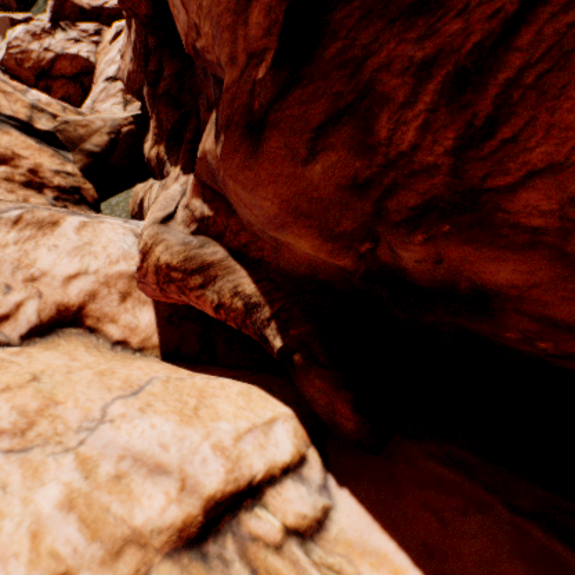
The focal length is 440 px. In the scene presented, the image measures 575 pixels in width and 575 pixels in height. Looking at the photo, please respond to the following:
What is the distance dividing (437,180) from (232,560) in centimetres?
534

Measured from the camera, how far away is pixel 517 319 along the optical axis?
5.46 m

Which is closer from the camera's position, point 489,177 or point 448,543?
point 489,177

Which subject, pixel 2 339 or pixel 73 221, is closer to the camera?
pixel 2 339

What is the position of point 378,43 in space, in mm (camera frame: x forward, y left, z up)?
(4886, -1042, 2835)

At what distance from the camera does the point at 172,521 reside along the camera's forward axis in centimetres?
621

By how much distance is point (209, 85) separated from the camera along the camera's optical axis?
32.1 ft

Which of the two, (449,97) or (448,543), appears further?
(448,543)

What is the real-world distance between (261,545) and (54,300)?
7775 millimetres

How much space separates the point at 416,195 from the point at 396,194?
31 centimetres

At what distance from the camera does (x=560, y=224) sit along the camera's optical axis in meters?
4.26

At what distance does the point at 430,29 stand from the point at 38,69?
33.6 m

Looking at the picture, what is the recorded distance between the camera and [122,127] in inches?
766

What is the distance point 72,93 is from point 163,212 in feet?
87.4

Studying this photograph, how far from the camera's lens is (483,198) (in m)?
4.65

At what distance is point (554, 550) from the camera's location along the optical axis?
5.30 metres

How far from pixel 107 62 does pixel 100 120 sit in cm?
894

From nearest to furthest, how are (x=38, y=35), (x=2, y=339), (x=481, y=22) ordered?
(x=481, y=22)
(x=2, y=339)
(x=38, y=35)

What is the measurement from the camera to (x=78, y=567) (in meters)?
5.71

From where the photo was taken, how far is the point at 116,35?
91.5 ft

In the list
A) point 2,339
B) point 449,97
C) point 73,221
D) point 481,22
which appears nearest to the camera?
point 481,22

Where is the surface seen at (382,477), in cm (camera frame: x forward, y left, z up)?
(685, -133, -266)

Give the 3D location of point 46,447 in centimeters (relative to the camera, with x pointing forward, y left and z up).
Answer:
(693, 374, -242)
